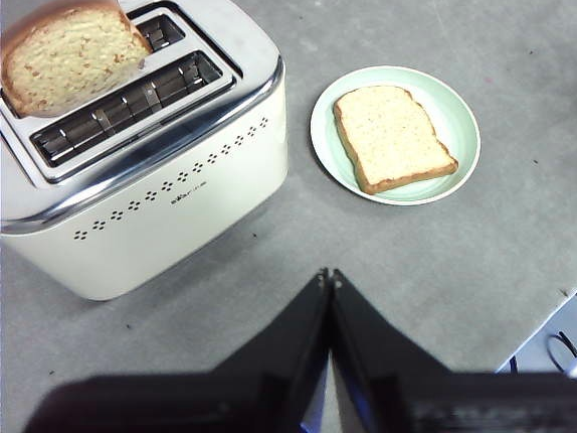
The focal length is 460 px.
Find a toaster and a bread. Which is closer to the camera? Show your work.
Toaster: pixel (119, 185), depth ≈ 31.4 cm
Bread: pixel (394, 148), depth ≈ 53.7 cm
Compare the depths: 31.4 < 53.7
Closer to the camera: toaster
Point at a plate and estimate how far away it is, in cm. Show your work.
Position in the image: (449, 113)
Edges: (311, 135), (478, 135)
Size in pixels = 478 - 311 = 167 px
Actual size ≈ 20.6 cm
Depth = focal length · actual size / size in pixels = 460 · 20.6 / 167 = 56.7 cm
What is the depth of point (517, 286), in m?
0.478
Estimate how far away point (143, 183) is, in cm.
32.7
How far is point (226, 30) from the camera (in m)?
0.379
